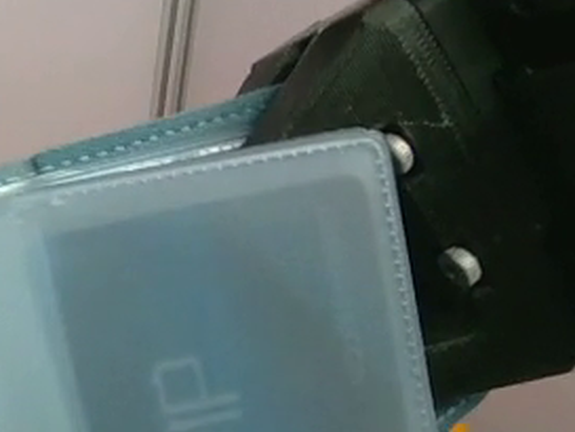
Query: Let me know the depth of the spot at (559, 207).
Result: 14 centimeters
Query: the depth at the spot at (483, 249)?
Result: 13 centimeters
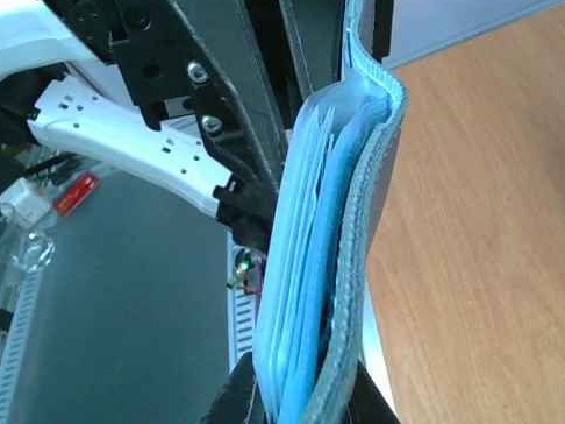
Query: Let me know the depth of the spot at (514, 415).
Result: 38 centimeters
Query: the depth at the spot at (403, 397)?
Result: 42 centimeters
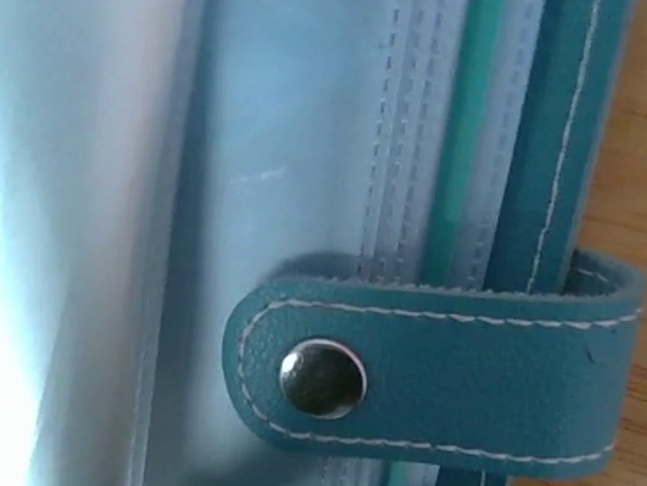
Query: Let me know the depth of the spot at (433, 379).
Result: 7 centimeters
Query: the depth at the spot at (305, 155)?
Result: 7 centimeters
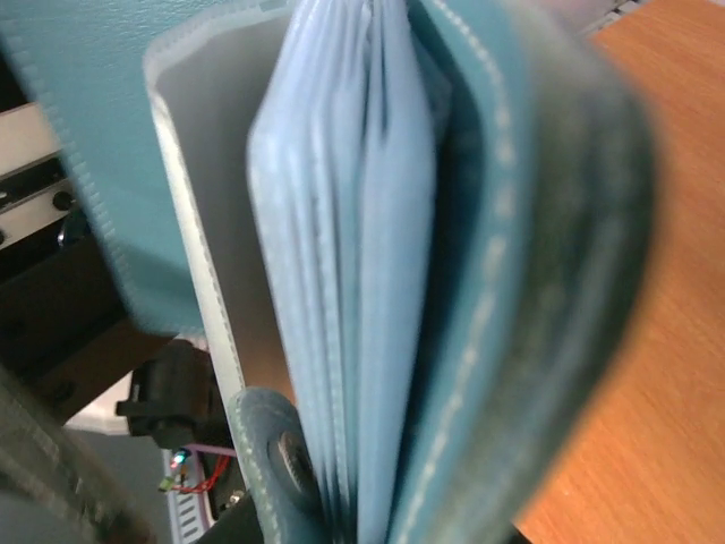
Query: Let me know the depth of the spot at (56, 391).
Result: 14 centimeters
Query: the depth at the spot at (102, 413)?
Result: 37 centimeters
